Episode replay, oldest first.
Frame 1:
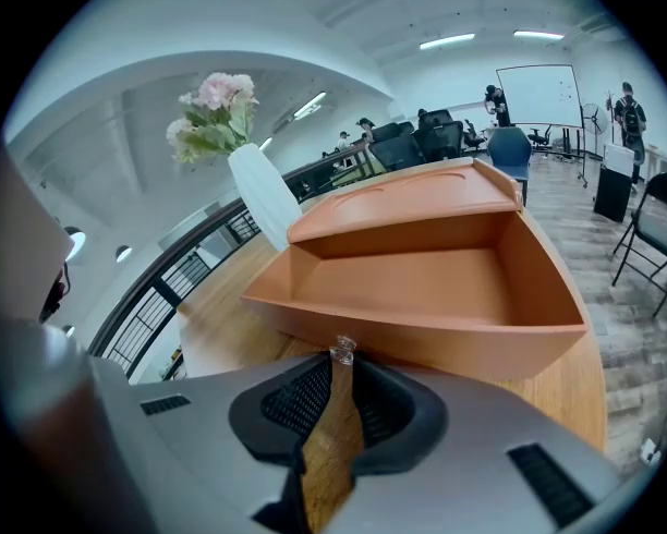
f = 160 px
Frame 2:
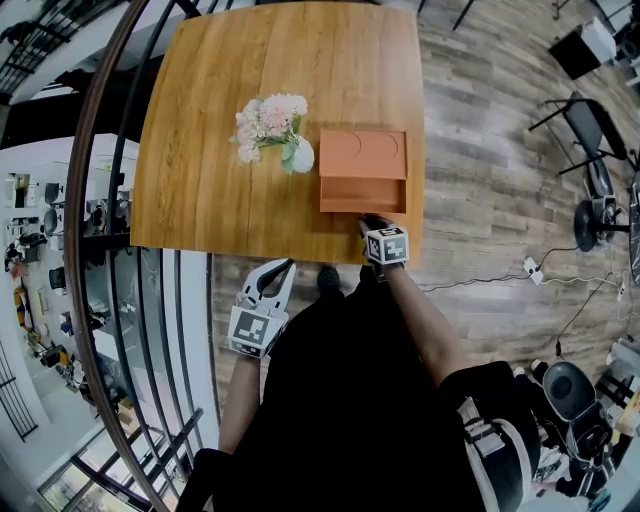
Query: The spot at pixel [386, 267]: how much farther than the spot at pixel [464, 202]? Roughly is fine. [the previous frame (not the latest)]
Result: approximately 66 mm
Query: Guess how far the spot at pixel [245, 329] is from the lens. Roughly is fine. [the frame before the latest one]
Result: approximately 235 mm
